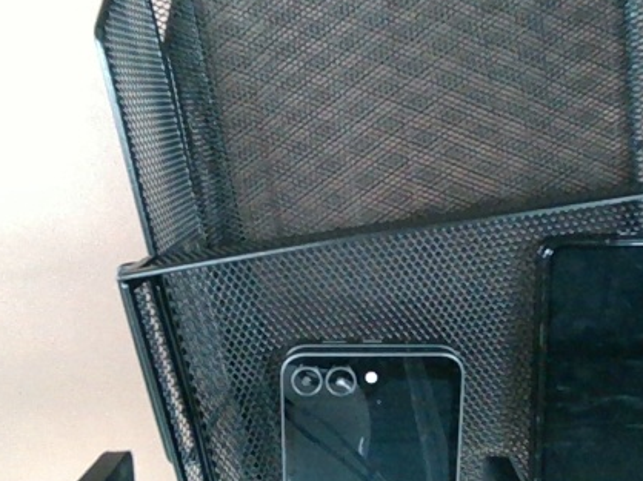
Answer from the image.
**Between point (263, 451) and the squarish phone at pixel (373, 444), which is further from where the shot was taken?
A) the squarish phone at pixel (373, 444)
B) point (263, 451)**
B)

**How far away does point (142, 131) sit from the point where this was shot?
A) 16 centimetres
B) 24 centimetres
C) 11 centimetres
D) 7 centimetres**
B)

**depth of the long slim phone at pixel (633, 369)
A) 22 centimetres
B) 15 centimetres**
A)

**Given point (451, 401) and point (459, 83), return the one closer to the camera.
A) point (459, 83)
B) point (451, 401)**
B)

